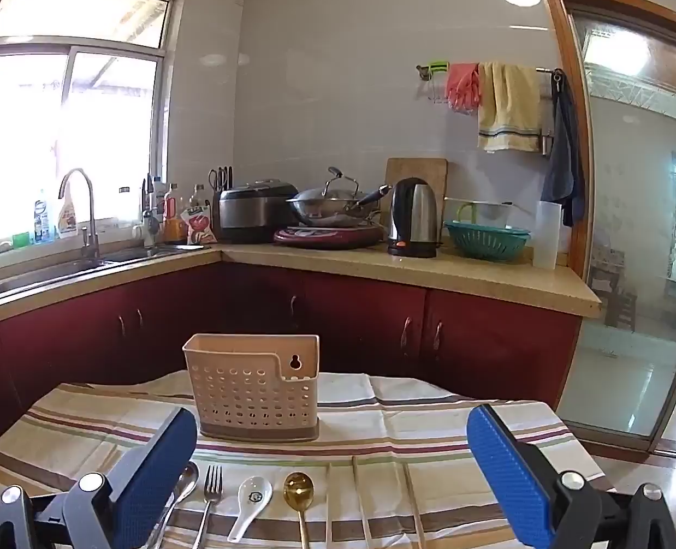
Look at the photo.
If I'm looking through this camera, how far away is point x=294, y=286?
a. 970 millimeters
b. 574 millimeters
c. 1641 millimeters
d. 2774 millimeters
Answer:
a
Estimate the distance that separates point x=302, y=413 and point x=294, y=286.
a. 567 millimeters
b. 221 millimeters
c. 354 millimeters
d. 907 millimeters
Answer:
a
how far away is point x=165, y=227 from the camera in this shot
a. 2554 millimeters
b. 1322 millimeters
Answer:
b
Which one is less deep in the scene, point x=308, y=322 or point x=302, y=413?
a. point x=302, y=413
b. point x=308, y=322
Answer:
a
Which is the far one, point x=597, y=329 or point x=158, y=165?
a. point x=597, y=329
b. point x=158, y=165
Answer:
b
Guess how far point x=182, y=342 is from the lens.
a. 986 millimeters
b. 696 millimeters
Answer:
a
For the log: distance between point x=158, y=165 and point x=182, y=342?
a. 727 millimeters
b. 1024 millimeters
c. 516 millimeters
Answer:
b
